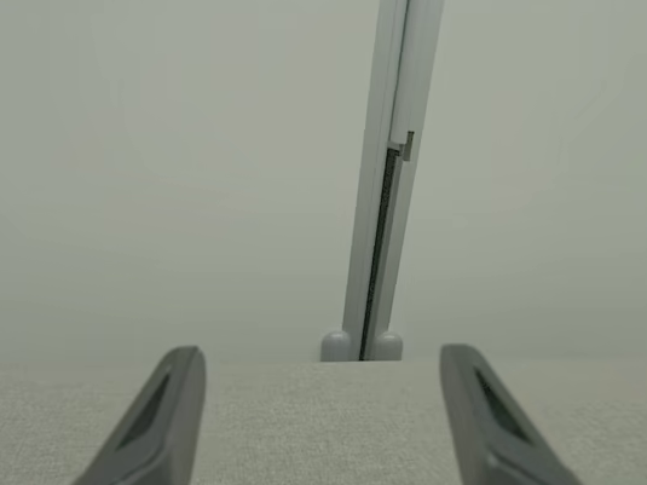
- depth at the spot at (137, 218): 68 centimetres
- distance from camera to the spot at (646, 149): 76 centimetres
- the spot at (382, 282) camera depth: 76 centimetres
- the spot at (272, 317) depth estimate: 75 centimetres
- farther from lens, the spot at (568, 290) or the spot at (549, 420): The spot at (568, 290)
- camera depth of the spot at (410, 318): 78 centimetres
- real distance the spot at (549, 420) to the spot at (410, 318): 41 centimetres
